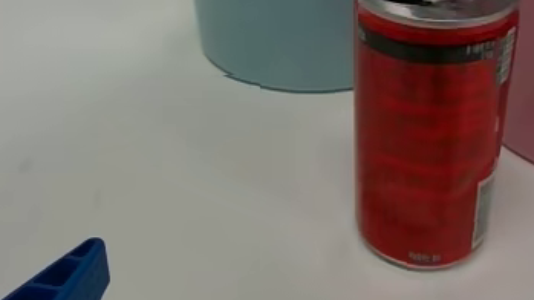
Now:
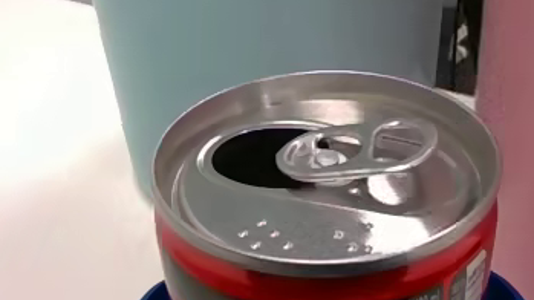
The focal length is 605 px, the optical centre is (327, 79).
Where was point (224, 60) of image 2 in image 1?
out of view
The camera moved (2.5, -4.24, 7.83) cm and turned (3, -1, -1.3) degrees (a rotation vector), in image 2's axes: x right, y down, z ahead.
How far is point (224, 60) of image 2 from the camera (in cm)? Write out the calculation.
Match in image 1: out of view, so can't triangulate
Estimated depth ~ 20.7 cm
